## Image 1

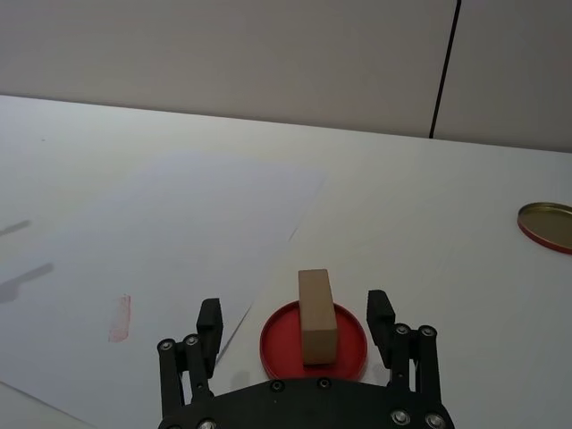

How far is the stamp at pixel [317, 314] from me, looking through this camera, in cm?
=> around 19.5 cm
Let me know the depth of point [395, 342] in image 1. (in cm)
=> around 14.9 cm
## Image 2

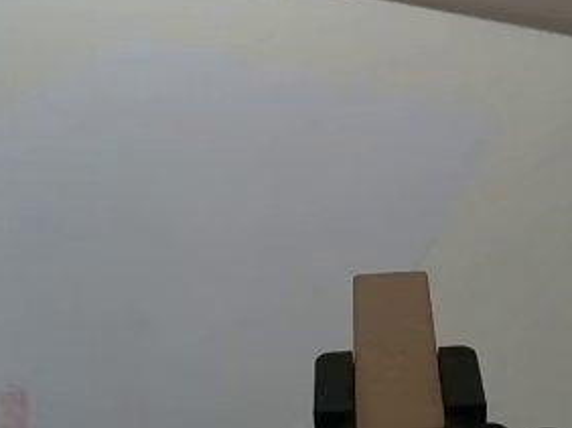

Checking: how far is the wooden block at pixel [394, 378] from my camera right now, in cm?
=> around 16.7 cm
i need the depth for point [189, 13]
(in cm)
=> around 46.7 cm
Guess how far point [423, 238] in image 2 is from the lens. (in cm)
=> around 30.7 cm
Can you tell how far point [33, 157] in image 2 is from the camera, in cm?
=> around 35.1 cm
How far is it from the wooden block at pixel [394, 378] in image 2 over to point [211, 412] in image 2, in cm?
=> around 9.4 cm
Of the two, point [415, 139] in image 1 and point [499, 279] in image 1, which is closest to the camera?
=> point [499, 279] in image 1
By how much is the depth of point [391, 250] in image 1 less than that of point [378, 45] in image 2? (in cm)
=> 14.8 cm
